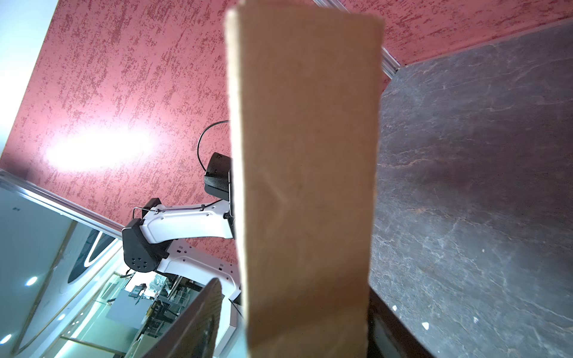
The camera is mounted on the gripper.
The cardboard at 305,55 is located 9 centimeters from the end effector's fingertips.
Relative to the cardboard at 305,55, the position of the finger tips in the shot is lower.
